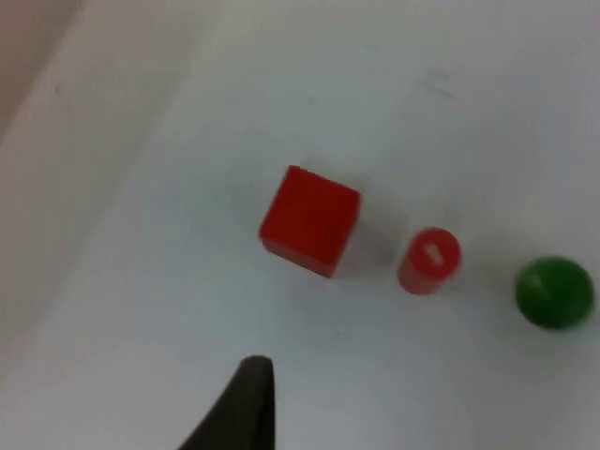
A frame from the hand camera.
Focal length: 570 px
In terms of depth, which comes first from the camera: the point at [158, 363] or the point at [51, 14]? Reply in plain English. The point at [158, 363], I think.
Along the viewing direction, how far away is the point at [577, 181]? Reply in plain English. The depth is 389 millimeters.
From the camera's point of view, is the point at [442, 222] more than 580 millimeters away? No
Estimate the camera's range to the point at [92, 114]. Reply in plain English. 423 millimeters or so.
